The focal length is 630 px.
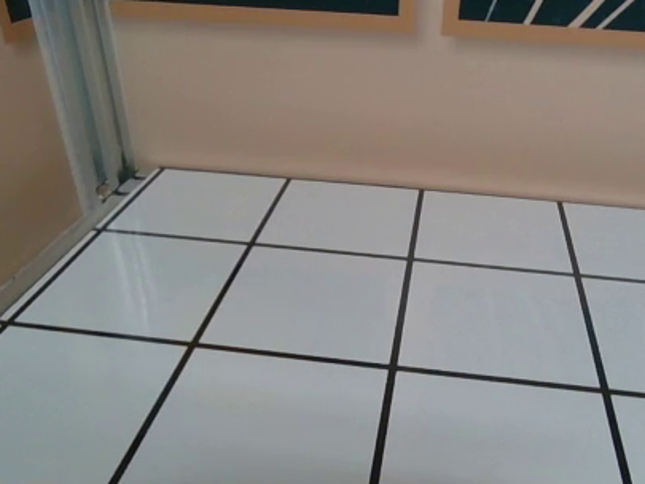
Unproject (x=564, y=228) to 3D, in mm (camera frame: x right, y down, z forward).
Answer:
(163, -9, 414)

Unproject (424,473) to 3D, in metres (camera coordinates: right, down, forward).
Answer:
(0.040, 0.092, 0.242)

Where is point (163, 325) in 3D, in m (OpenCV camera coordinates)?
(-0.082, 0.043, 0.330)

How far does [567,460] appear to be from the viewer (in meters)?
0.245

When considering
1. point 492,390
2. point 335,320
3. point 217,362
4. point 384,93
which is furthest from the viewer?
point 384,93

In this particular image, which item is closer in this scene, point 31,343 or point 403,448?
point 403,448

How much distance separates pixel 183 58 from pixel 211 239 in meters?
0.170

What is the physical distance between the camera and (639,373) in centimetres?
28.8

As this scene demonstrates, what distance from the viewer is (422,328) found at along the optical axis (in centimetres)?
32.3

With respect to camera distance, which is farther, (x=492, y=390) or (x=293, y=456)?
(x=492, y=390)

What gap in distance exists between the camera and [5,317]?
0.338 metres

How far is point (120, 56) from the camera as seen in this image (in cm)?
51.0

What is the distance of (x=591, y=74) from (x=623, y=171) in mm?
79

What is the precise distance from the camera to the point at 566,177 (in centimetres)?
47.5

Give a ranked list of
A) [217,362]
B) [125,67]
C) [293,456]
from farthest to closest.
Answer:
[125,67] → [217,362] → [293,456]

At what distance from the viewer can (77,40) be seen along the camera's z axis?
481 millimetres

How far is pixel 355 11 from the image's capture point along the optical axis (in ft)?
1.494

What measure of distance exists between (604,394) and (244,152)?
0.345 metres

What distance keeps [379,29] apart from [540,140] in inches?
5.66

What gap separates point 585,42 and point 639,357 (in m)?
0.235

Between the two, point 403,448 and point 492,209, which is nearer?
point 403,448

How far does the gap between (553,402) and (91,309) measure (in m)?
0.240

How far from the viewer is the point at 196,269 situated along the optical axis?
1.236 ft
